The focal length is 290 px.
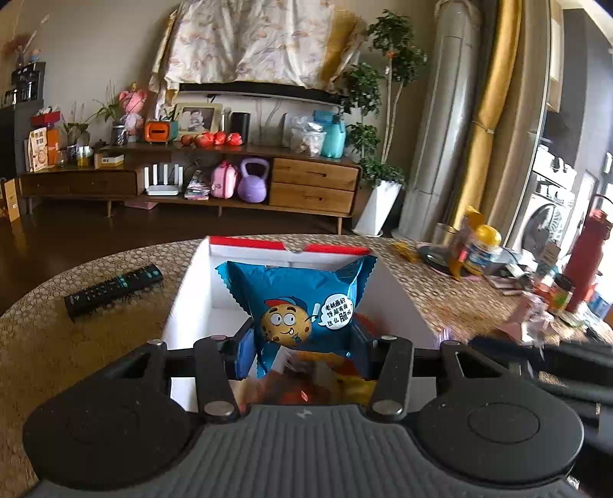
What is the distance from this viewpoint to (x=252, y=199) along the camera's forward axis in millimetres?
1615

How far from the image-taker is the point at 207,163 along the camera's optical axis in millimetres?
1650

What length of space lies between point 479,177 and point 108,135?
242.4 cm

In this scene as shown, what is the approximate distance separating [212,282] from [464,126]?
5.539ft

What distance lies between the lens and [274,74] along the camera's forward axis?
141.8cm

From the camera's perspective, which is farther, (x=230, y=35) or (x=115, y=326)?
(x=230, y=35)

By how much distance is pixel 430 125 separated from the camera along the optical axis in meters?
1.479

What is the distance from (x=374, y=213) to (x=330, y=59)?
999 millimetres

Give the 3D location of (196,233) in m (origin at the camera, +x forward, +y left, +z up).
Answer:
(1.529, 0.604, 0.121)

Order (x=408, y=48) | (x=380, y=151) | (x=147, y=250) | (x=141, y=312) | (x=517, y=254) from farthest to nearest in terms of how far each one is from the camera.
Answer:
(x=380, y=151) → (x=408, y=48) → (x=517, y=254) → (x=147, y=250) → (x=141, y=312)

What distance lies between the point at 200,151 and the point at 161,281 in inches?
50.66

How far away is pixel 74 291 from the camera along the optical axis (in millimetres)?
330

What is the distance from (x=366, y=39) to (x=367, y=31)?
63 mm

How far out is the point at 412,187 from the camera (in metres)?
1.699

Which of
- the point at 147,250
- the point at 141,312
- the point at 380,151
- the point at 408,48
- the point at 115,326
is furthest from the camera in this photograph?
the point at 380,151

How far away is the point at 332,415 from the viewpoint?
0.061m

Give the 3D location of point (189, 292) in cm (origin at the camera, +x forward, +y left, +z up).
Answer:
(24.8, 10.6, -3.4)

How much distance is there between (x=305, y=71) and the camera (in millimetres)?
1459

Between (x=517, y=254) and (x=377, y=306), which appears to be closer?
(x=377, y=306)

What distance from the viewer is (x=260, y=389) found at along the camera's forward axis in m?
0.238

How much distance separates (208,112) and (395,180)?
4.116 ft

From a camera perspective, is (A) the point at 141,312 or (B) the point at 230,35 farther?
(B) the point at 230,35

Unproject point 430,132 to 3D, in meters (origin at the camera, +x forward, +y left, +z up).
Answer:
(1.496, -0.749, 0.734)
